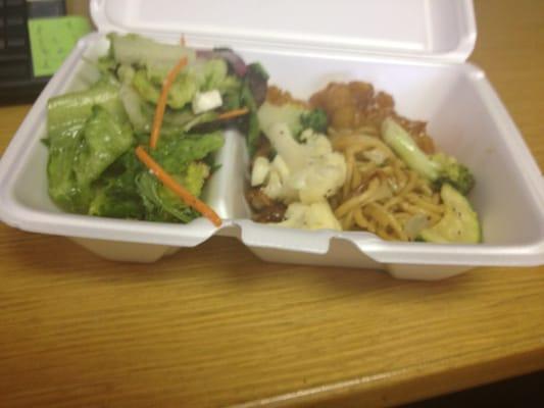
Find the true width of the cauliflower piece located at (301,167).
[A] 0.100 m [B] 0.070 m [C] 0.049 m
C
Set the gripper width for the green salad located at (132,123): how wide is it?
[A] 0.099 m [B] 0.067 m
A
